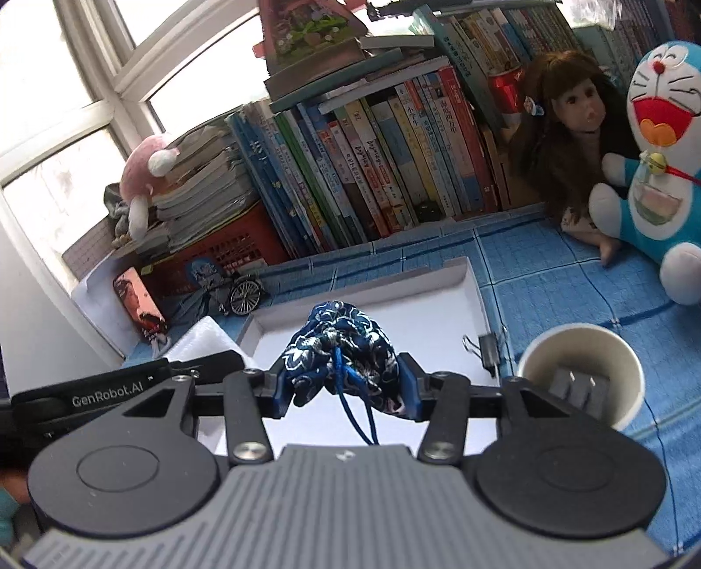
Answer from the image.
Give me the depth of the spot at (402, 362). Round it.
around 0.12 m

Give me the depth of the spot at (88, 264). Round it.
around 0.56 m

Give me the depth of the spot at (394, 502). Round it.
around 0.04 m

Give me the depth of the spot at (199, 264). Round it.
around 0.61 m

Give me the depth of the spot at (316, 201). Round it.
around 0.53 m

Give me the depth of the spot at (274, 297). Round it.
around 0.54 m

